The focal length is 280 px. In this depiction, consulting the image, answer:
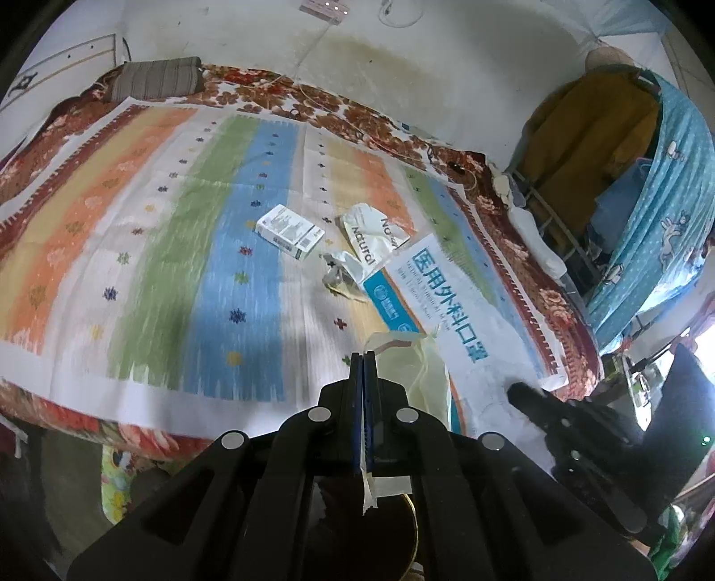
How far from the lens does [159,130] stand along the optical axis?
0.474 m

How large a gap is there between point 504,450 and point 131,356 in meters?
0.345

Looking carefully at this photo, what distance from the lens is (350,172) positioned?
2.297 feet

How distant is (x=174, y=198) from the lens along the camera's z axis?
386 mm

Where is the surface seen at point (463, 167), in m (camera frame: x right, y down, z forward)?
(0.483, -0.609, 1.140)

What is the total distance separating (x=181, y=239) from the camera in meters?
0.350

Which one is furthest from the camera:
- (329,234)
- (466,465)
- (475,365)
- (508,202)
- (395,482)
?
(508,202)

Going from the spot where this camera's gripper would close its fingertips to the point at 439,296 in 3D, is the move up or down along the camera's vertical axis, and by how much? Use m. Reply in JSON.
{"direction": "up", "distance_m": 0.034}

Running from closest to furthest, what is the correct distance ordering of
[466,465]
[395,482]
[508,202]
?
[466,465] → [395,482] → [508,202]

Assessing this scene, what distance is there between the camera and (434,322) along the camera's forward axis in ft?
0.676

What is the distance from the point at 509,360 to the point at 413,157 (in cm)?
104.2

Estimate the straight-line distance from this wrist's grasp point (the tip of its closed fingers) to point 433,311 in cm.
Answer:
9.6

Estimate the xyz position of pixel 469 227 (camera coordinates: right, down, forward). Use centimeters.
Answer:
(36.5, -23.1, 86.4)

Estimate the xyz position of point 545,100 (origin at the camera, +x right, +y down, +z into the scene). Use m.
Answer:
(0.972, -1.035, 0.926)

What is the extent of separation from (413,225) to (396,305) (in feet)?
1.641

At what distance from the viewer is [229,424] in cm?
24.8

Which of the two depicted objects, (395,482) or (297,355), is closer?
(395,482)

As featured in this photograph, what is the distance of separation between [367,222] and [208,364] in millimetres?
351

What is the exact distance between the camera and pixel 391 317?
0.229 m

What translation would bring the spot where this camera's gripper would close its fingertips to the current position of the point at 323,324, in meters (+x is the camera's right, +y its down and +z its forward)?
(-0.053, 0.005, 0.248)

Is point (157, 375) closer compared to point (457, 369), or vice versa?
point (457, 369)

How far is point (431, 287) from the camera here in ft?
0.673

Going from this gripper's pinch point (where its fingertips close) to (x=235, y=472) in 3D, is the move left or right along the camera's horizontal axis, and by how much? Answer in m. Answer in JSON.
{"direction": "left", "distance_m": 0.032}

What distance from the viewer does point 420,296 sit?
0.212m

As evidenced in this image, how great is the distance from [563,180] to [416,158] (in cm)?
72.2

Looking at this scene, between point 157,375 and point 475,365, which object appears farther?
point 157,375

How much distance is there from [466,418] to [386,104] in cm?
126.7
